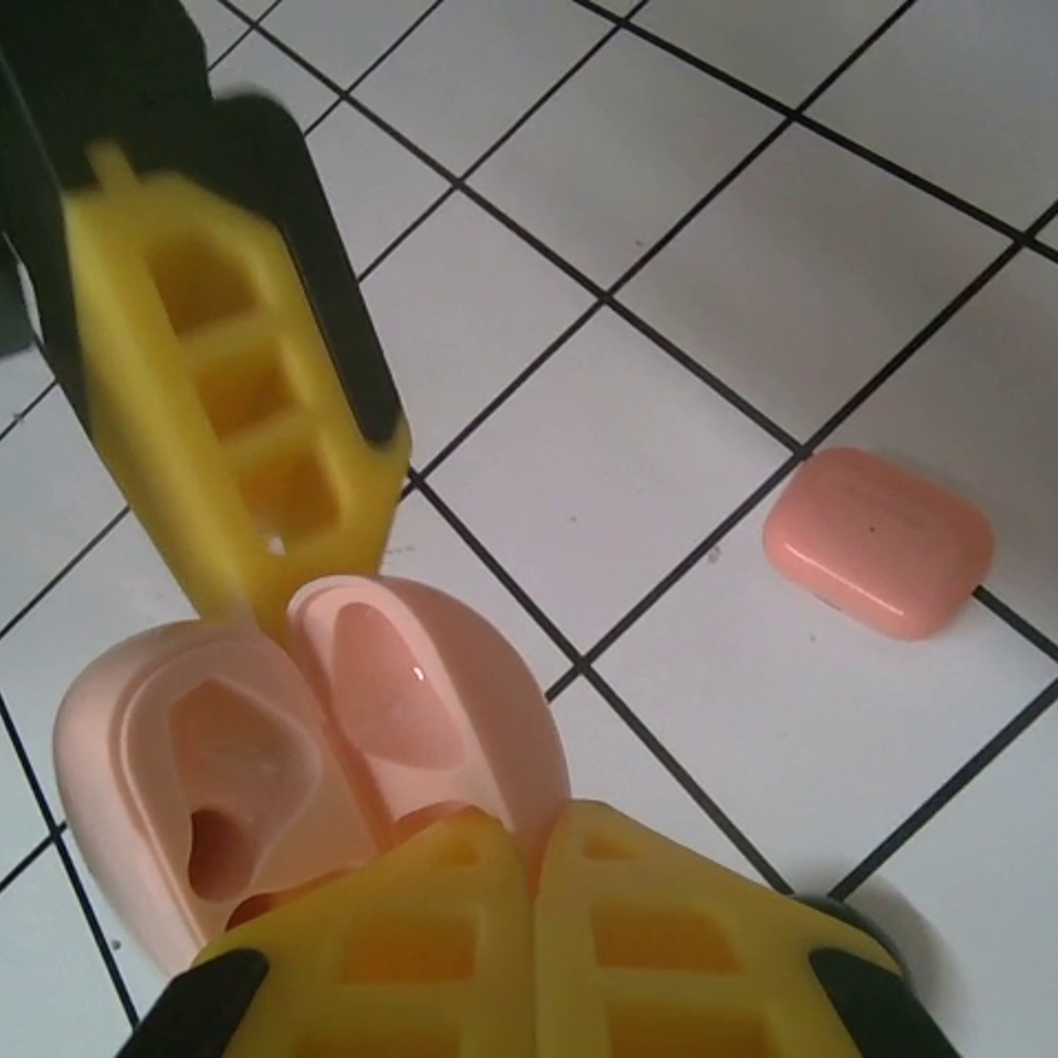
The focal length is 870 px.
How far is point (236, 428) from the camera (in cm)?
9.1
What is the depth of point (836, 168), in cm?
31.5
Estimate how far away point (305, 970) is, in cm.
6.1
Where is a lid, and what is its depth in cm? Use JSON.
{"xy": [433, 702], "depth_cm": 8.6}
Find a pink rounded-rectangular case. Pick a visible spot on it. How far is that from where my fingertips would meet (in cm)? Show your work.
Where the fingertips would meet: at (534, 859), depth ≈ 9.3 cm
Pink rounded-rectangular case: at (880, 541), depth ≈ 24.6 cm
Ahead = object depth − fingertip depth = 24.6 − 9.3 = 15.3 cm
Right of the fingertips ≈ 10.2 cm
Down from the fingertips ≈ -3.4 cm
Distance = √(ahead² + right² + down²) = √(15.3² + 10.2² + (-3.4)²) = 18.7 cm
